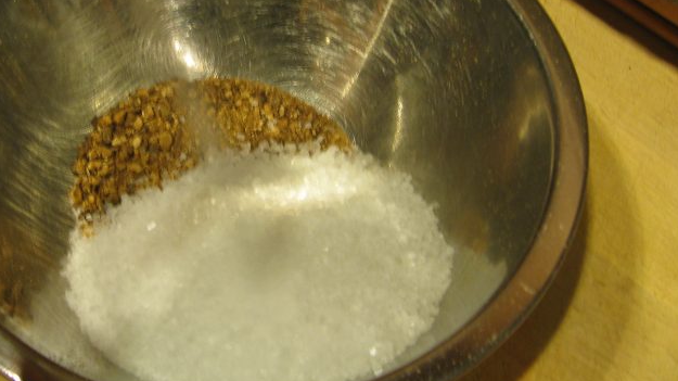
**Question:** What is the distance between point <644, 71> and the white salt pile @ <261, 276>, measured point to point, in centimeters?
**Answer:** 11.6

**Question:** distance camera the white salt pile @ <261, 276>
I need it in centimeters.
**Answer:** 29.2

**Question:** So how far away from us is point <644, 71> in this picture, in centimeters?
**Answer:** 31.8

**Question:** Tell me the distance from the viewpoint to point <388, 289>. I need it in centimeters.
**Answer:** 28.4

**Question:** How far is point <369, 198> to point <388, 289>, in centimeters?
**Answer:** 3.0

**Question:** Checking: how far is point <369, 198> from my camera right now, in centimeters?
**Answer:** 30.7

